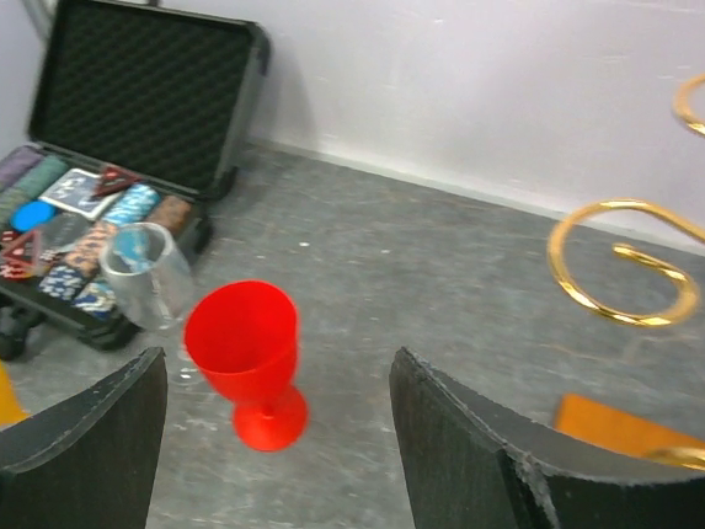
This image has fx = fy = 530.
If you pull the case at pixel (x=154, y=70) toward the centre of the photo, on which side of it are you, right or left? right
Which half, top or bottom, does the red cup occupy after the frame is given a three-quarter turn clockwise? bottom
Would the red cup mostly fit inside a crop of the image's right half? no
